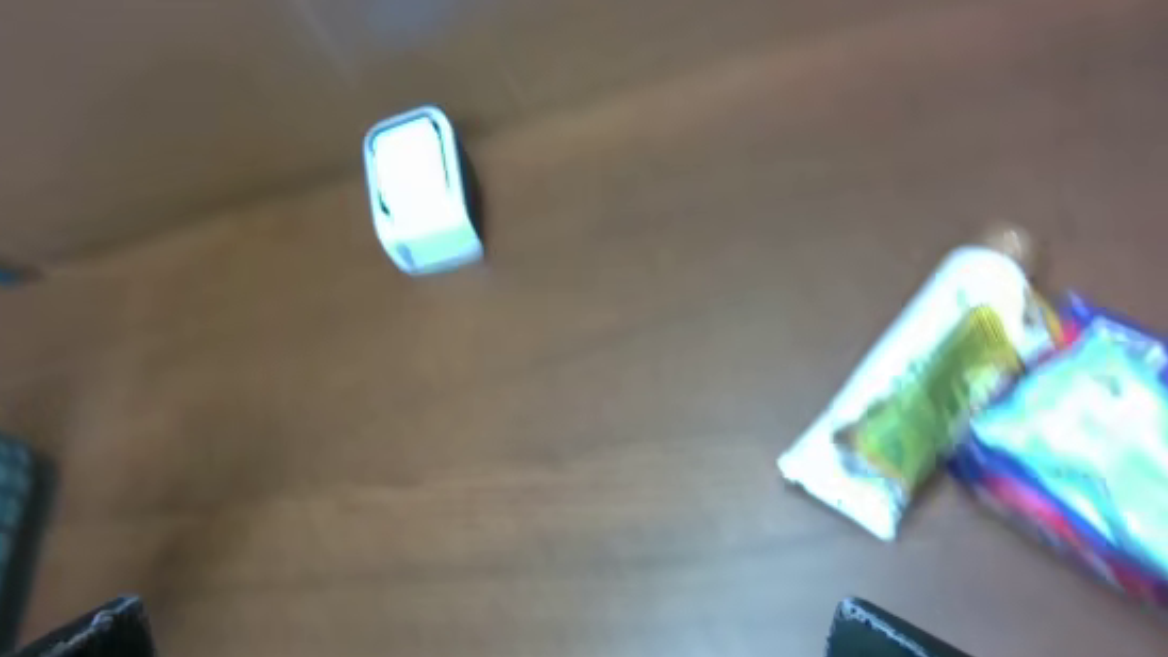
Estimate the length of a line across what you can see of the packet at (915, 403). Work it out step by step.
True size: about 17.1 cm
Endpoints: (831, 505), (1023, 273)
Size in the image = sqrt((1023 - 831)^2 + (505 - 273)^2) = 301 px
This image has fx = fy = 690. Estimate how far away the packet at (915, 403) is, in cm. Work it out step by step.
Depth = focal length * true size / size in the image = 690 * 17.1 / 301 = 39.2 cm
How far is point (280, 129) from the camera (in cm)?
74.6
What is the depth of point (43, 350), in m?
0.895
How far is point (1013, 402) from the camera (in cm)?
38.2
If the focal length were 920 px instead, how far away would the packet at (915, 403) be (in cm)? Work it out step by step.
Depth = focal length * true size / size in the image = 920 * 17.1 / 301 = 52.3 cm
